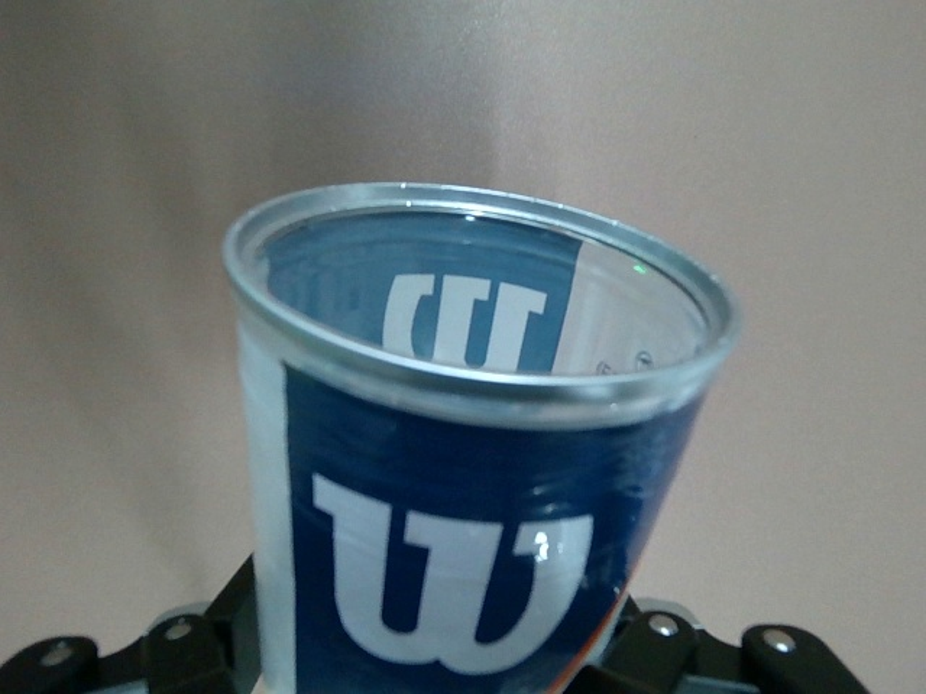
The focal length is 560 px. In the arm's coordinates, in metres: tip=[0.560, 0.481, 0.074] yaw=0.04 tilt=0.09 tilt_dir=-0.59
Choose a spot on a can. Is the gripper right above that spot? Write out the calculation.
Can: pixel (397, 477)
Going straight down, the gripper lands at: (426, 458)
Gap right in the image ≈ -0.006 m
Gap up in the image ≈ 0.051 m, after correcting for the viewing angle (in raw pixels, the point is below the landing spot)
Image right, in the arm's axes = (cos(yaw), sin(yaw)) = (cos(0.04), sin(0.04)) = (0.999, 0.040)
Image up, in the arm's axes = (-sin(yaw), cos(yaw)) = (-0.040, 0.999)
Move = gap right · image right + gap up · image up = -0.006 · (0.999, 0.040) + 0.051 · (-0.040, 0.999) = (-0.008, 0.051) m
New position = tip + move = (0.560, 0.481) + (-0.008, 0.051) = (0.552, 0.532) m
Length of the move = √((-0.008)² + 0.051²) = 0.052 m
Lined up (within 0.02 m)? 0.052 ≥ 0.02, so no
